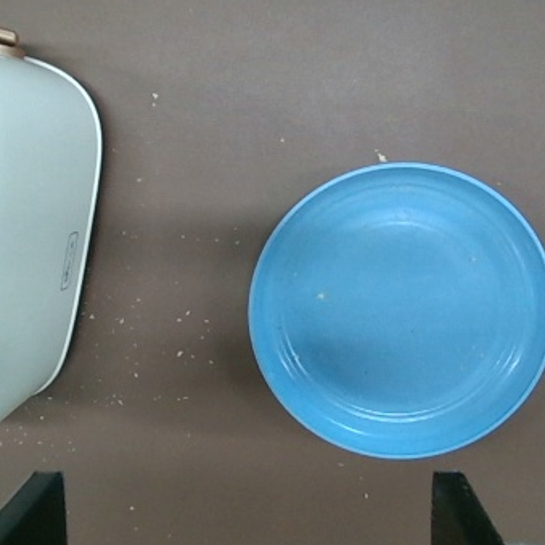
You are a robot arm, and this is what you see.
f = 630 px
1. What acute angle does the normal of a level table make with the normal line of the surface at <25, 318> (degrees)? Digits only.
90
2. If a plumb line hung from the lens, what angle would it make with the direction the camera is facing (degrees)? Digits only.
12
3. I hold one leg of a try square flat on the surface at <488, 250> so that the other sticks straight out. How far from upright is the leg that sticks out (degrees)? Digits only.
16
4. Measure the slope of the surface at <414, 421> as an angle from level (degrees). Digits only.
28
